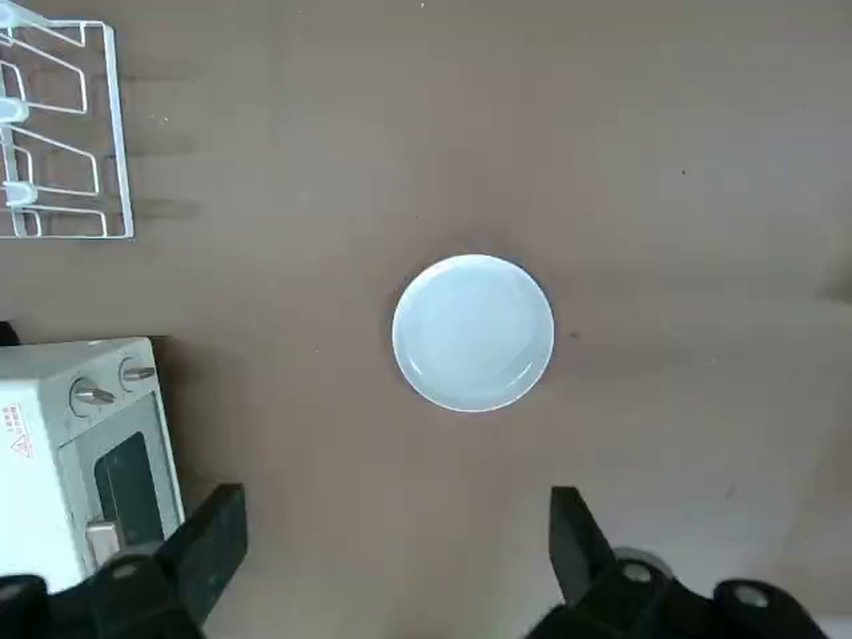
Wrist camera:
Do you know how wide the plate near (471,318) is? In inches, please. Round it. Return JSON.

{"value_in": 7}

